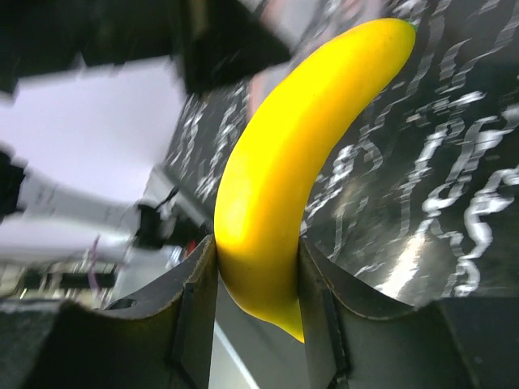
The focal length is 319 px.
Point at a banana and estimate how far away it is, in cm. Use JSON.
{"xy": [284, 178], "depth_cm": 11.8}
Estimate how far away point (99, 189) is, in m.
0.840
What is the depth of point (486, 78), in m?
0.305
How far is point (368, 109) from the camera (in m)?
0.401
